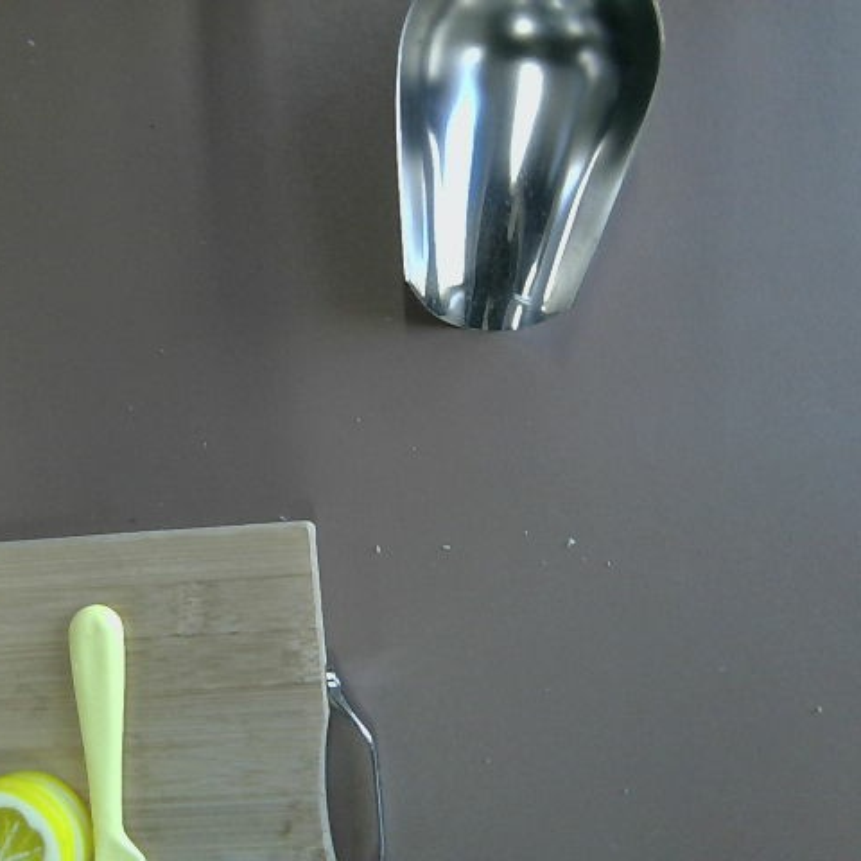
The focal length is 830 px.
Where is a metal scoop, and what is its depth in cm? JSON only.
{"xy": [522, 94], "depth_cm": 32.5}
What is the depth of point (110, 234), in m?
0.363
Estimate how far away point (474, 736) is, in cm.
35.2
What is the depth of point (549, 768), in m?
0.350
